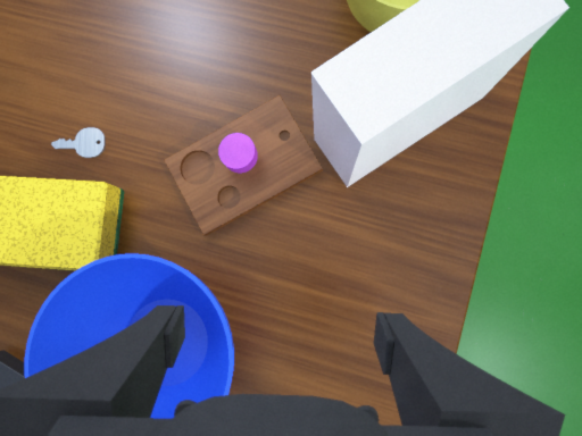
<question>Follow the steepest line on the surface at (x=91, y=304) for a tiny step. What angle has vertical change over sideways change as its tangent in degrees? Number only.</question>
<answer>64</answer>
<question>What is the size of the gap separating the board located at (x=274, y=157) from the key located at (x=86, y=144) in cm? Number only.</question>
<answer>5.7</answer>
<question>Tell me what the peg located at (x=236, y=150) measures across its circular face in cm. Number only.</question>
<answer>2.9</answer>
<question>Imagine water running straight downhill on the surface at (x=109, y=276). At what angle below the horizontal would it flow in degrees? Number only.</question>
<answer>69</answer>
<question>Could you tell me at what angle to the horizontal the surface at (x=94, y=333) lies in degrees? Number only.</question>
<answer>60</answer>
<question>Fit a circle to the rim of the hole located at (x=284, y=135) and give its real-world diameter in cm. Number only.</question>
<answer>0.9</answer>
